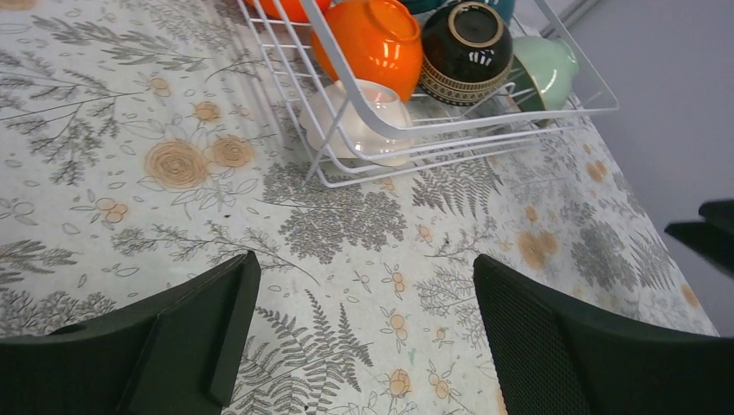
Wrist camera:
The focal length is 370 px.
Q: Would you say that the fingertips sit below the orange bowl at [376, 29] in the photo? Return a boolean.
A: true
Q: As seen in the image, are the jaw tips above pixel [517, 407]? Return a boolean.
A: true
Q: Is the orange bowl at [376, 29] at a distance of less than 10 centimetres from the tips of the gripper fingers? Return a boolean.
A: false
